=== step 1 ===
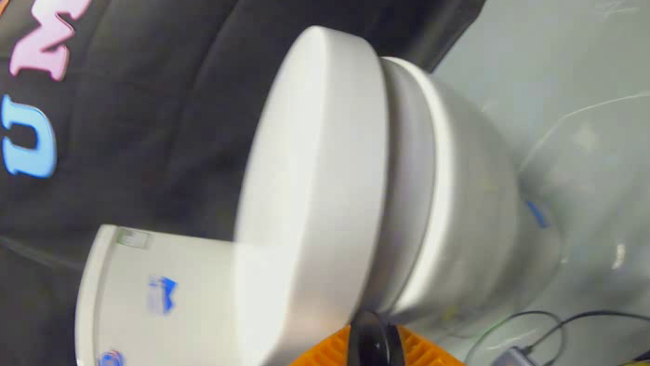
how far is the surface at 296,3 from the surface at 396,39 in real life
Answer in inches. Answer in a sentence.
The Euclidean distance from the surface at 396,39 to the surface at 296,3 measures 14.4 inches.
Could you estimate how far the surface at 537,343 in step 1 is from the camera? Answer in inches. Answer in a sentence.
The distance from the camera to the surface at 537,343 in step 1 is 10.9 inches.
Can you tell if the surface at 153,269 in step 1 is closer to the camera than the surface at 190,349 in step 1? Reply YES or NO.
NO
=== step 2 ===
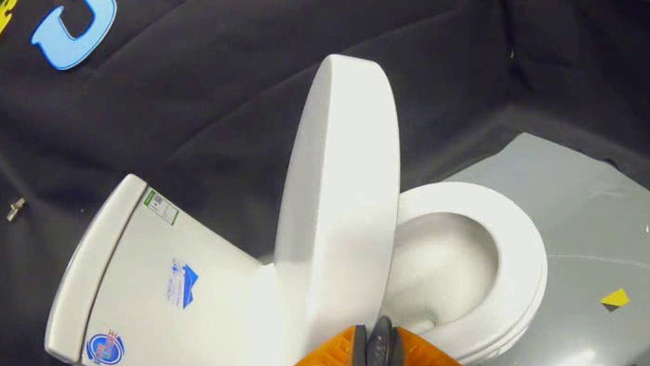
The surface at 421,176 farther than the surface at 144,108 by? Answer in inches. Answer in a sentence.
The range offset of the surface at 421,176 beyond the surface at 144,108 is 15.4 inches.
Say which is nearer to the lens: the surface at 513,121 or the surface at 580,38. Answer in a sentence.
Checking the surface at 513,121 against the surface at 580,38, the one with less depth is the surface at 580,38.
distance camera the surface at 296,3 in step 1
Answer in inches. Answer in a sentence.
The camera is separated from the surface at 296,3 in step 1 by 27.7 inches.
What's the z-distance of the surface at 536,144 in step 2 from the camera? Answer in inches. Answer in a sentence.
Relative to the camera, the surface at 536,144 in step 2 sits at a depth of 37.0 inches.
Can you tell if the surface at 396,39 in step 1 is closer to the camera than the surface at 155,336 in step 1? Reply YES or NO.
NO
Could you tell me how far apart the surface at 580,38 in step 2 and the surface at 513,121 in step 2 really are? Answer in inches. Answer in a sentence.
The distance from the surface at 580,38 in step 2 to the surface at 513,121 in step 2 is 22.0 inches.
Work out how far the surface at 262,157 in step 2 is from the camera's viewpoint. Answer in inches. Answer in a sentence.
In camera coordinates, the surface at 262,157 in step 2 has a depth of 37.1 inches.
